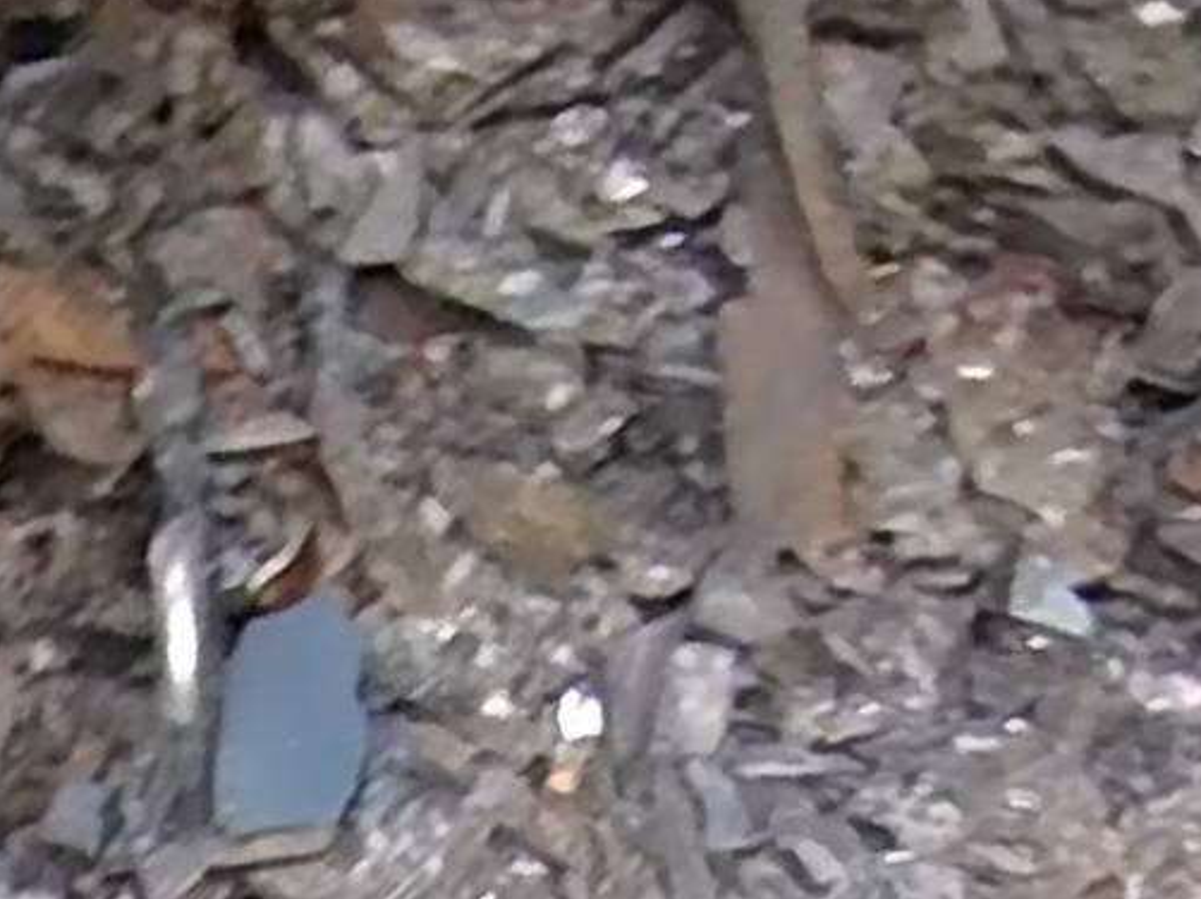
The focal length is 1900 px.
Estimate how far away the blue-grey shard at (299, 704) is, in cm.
84.2
